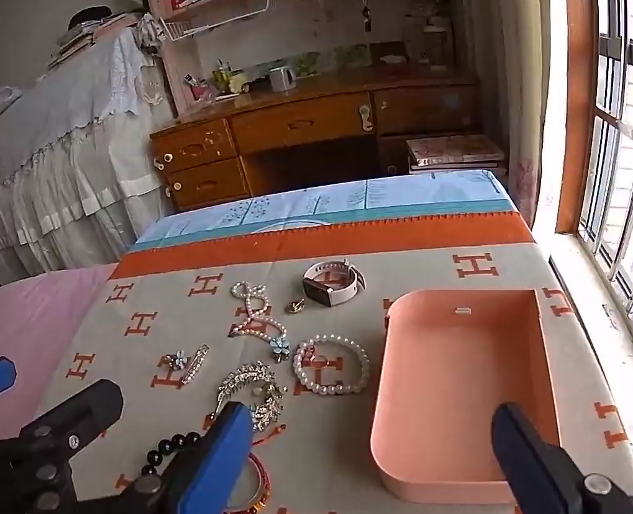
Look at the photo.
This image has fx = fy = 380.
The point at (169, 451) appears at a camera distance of 295 mm.
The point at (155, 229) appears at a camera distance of 712 mm.
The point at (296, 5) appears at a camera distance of 1430 mm.
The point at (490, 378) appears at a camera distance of 282 mm.
